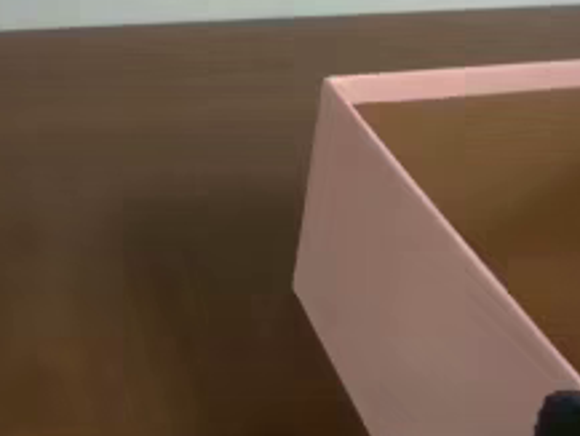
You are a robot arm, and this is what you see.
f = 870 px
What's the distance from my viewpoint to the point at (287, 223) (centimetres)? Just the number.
43.3
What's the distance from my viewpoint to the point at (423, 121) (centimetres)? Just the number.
34.8
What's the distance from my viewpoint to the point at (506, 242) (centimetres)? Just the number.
40.4
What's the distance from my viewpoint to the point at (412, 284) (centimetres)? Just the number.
28.8
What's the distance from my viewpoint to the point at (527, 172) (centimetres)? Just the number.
38.3
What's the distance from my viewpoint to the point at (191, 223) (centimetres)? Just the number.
42.3
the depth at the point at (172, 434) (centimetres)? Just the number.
31.7
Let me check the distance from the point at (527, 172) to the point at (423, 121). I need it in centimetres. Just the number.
6.0
